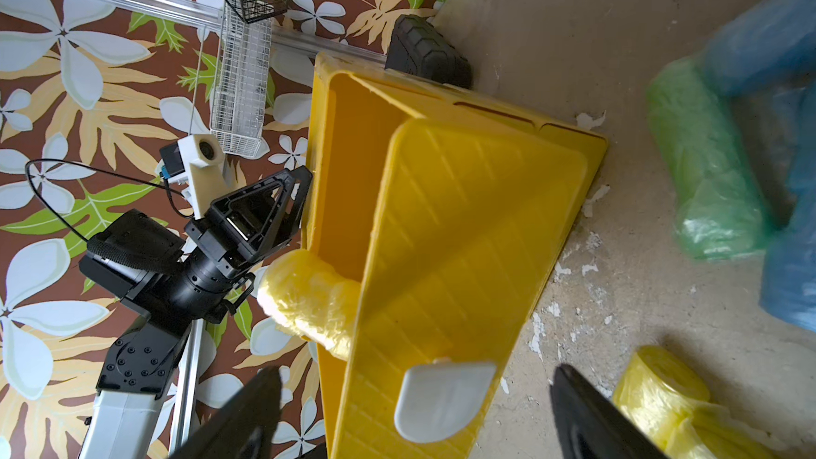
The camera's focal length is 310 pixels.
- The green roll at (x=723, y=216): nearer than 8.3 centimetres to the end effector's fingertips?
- no
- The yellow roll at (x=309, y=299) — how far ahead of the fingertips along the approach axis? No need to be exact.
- 7 centimetres
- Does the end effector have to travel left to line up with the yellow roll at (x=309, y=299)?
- yes
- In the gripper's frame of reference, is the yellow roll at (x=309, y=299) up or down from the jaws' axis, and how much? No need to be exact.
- 4 centimetres down
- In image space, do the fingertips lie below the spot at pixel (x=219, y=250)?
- yes
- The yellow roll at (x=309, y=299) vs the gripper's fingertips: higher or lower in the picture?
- higher
